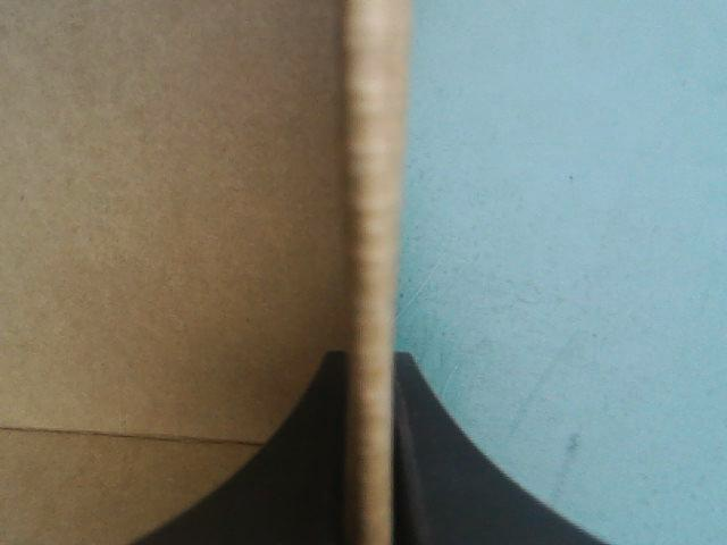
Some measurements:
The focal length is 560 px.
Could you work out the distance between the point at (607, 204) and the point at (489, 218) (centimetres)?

6.7

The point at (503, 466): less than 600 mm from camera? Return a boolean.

true

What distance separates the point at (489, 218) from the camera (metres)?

0.322

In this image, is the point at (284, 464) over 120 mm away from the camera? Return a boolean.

false

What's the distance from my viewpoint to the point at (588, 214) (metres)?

0.320

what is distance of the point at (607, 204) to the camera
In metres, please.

0.321

